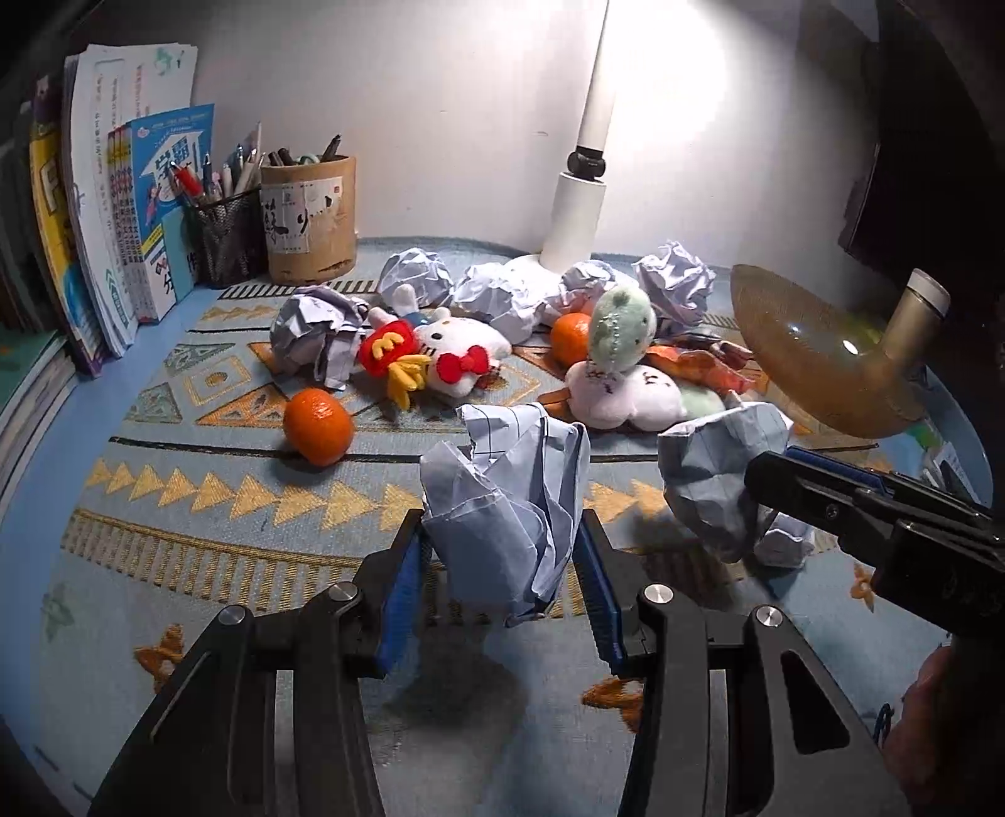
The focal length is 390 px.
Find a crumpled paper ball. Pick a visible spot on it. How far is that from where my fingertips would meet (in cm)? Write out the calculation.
Where the fingertips would meet: pixel (497, 520), depth: about 13.1 cm
Crumpled paper ball: pixel (509, 503), depth: about 9.1 cm
Forward = object depth - fingertip depth = 9.1 - 13.1 = -4.0 cm
Right of the fingertips: about 0.3 cm
Down from the fingertips: about -1.5 cm
Straight-line distance = sqrt(forward^2 + right^2 + down^2) = sqrt((-4.0)^2 + 0.3^2 + (-1.5)^2) = 4.3 cm
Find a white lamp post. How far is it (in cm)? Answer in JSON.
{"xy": [575, 214], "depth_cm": 31.9}
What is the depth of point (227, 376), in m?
0.226
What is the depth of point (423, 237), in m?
0.398
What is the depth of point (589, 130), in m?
0.267
